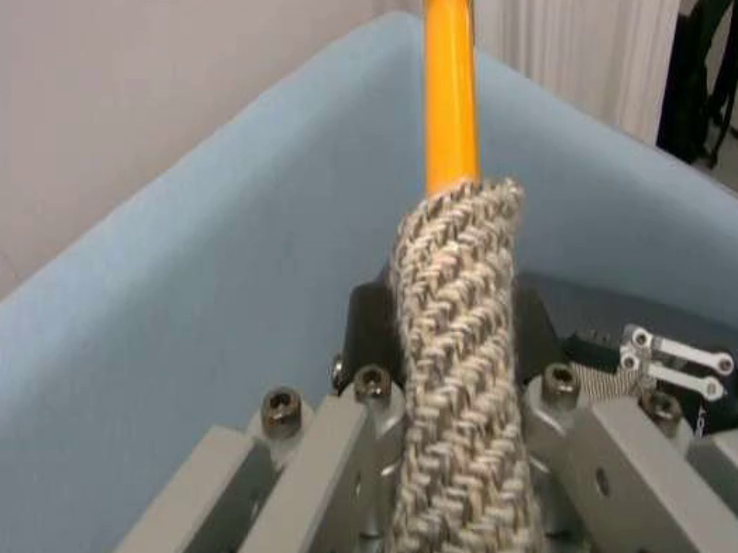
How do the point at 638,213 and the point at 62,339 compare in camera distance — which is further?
the point at 638,213

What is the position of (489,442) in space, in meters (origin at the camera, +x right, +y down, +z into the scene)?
(0.025, 0.026, 0.095)

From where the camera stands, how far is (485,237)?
108 millimetres

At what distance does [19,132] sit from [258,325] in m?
0.286

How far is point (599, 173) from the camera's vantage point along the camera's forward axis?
664 millimetres

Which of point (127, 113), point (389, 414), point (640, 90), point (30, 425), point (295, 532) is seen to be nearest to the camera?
point (295, 532)

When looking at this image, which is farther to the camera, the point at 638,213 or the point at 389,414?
the point at 638,213

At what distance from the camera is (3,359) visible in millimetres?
403

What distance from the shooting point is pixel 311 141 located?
0.619 m

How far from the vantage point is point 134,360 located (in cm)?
46.8

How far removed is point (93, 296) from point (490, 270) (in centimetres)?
44.8

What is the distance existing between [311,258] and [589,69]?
2.709 feet

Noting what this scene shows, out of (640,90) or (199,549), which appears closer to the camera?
(199,549)

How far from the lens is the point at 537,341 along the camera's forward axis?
0.107m

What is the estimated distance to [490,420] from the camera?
9.6 centimetres

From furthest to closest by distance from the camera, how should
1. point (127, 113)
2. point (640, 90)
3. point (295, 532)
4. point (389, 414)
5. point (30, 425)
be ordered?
point (640, 90)
point (127, 113)
point (30, 425)
point (389, 414)
point (295, 532)

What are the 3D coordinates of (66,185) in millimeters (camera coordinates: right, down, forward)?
(-337, -77, 523)

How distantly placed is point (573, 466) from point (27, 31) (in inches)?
22.59

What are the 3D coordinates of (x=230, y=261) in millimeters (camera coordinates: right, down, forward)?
(-161, -13, 541)

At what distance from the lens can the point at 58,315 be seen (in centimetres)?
42.9

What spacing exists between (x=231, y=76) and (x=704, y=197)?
0.695 meters

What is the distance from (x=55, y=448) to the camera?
1.391 feet

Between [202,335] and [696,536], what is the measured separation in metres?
0.519
